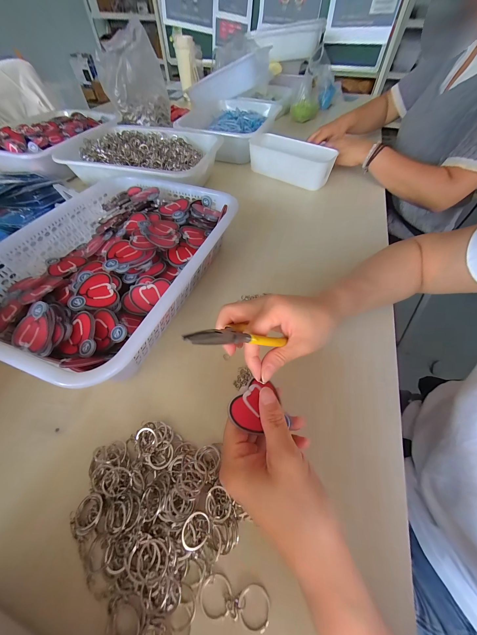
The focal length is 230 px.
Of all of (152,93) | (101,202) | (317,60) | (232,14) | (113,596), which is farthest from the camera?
(232,14)

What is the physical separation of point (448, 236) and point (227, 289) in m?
0.442

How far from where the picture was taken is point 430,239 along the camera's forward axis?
293 mm

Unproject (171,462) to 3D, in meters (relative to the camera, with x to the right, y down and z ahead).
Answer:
(-0.066, 0.142, 0.221)

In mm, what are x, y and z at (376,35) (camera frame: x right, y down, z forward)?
(644, -1320, 1054)

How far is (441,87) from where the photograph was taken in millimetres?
541

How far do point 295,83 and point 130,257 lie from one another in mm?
1132

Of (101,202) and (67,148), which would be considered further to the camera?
(67,148)

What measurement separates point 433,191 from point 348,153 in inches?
8.31

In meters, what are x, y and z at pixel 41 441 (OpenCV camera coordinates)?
(-0.208, 0.131, 0.238)

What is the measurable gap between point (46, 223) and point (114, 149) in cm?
29.2

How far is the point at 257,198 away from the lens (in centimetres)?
55.5

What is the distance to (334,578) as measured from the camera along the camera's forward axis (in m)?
0.128

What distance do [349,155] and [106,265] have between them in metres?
0.620

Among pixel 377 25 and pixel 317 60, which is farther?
pixel 377 25

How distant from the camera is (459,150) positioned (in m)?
0.473

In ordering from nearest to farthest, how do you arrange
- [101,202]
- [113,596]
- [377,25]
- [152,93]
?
[113,596]
[101,202]
[152,93]
[377,25]

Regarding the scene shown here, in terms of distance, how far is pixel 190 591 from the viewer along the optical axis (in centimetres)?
17.5

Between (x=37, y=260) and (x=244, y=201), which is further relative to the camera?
(x=244, y=201)

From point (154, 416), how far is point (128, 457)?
1.69 inches

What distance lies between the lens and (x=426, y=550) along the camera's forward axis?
0.284 meters

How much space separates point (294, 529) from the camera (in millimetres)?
138

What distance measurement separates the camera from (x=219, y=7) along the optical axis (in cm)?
117.3
